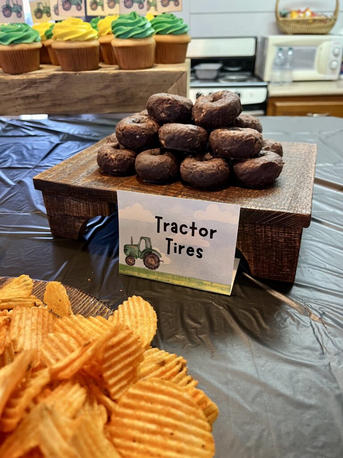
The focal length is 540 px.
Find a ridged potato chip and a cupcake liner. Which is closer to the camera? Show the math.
Ridged potato chip: at (121, 361), depth ≈ 41.0 cm
Cupcake liner: at (78, 58), depth ≈ 87.8 cm
Comparison: 41.0 < 87.8
Answer: ridged potato chip
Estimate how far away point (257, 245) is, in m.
0.588
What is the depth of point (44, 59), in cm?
102.0
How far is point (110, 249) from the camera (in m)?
0.663
